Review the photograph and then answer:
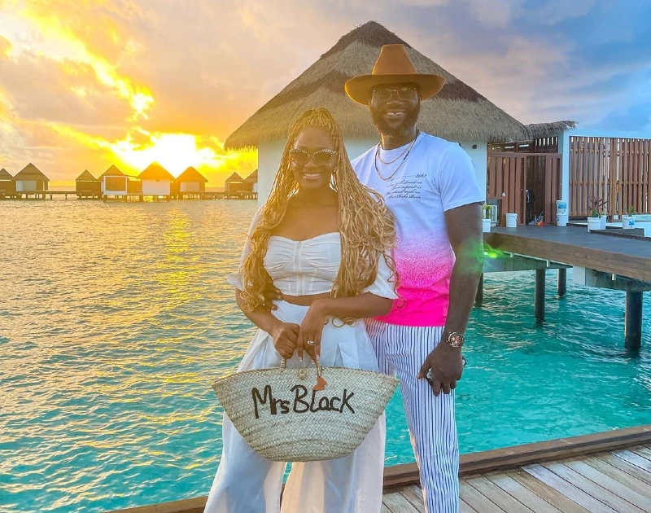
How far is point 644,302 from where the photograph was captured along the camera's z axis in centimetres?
1287

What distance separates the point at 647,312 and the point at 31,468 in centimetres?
1099

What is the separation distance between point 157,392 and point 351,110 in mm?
7261

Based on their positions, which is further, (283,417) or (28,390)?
(28,390)

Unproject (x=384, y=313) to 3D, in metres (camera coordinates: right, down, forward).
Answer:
(0.20, 0.19, 2.03)

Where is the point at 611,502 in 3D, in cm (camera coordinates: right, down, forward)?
(137, 118, 292)

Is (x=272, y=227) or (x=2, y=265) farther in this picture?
(x=2, y=265)

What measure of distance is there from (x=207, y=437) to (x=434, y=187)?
505cm

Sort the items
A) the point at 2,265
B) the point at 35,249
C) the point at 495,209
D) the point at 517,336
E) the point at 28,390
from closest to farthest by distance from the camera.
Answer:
the point at 28,390
the point at 517,336
the point at 495,209
the point at 2,265
the point at 35,249

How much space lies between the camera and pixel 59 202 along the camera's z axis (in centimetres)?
7481

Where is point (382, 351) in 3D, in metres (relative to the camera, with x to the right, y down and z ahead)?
(0.20, 0.34, 2.20)

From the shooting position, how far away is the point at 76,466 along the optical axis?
5.81 meters

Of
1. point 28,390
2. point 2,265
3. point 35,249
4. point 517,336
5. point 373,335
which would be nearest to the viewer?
point 373,335

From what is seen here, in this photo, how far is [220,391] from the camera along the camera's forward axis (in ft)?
6.26

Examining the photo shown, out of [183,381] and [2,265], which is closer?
[183,381]

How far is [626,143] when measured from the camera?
15.1 m

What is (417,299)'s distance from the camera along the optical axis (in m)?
2.15

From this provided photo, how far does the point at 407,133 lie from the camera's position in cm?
222

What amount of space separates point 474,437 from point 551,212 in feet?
29.5

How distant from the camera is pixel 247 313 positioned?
2.10m

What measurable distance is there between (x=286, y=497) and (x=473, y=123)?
12.1 metres

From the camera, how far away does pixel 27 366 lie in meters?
8.92

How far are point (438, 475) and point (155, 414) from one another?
5.60m
